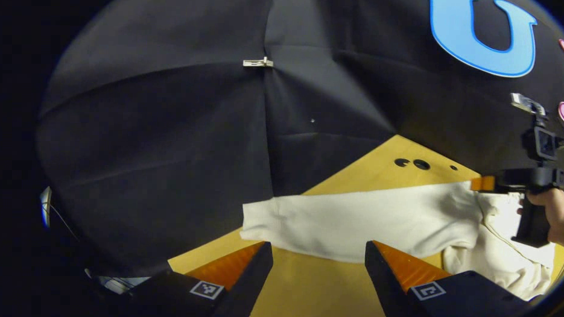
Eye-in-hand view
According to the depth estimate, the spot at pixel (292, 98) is 0.63 m from the camera.
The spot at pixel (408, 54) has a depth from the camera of 0.37 m.
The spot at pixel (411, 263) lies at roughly 0.08 m from the camera.
